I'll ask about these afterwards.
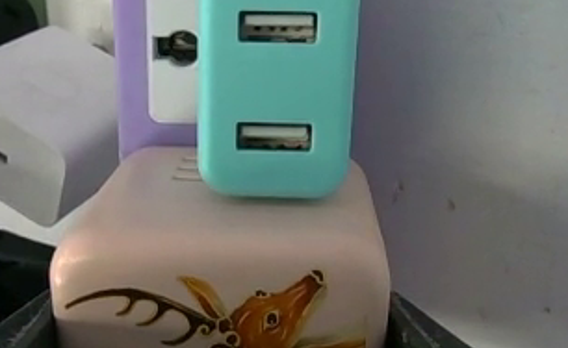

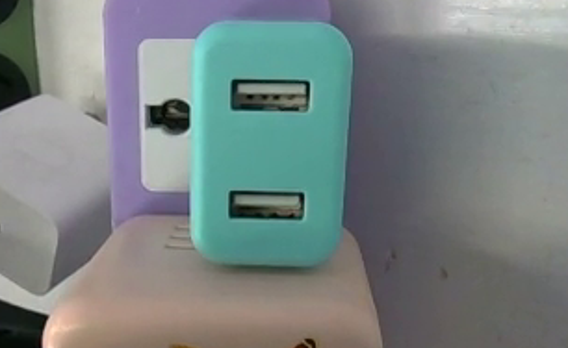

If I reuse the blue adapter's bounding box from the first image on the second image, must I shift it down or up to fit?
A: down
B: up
A
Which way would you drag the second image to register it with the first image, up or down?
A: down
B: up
B
